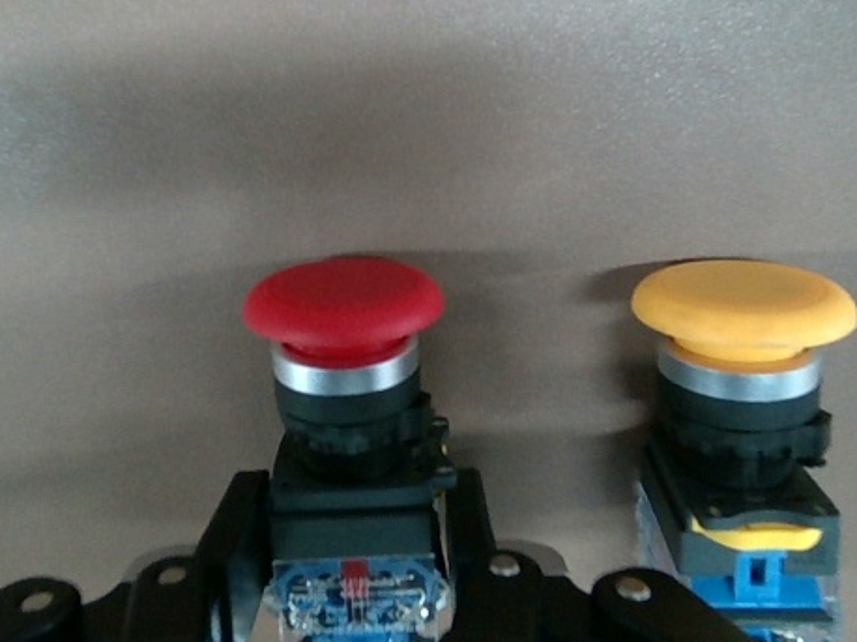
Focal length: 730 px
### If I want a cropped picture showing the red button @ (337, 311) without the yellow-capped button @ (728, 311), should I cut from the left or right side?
right

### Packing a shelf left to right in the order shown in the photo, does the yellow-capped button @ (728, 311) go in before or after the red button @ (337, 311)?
after

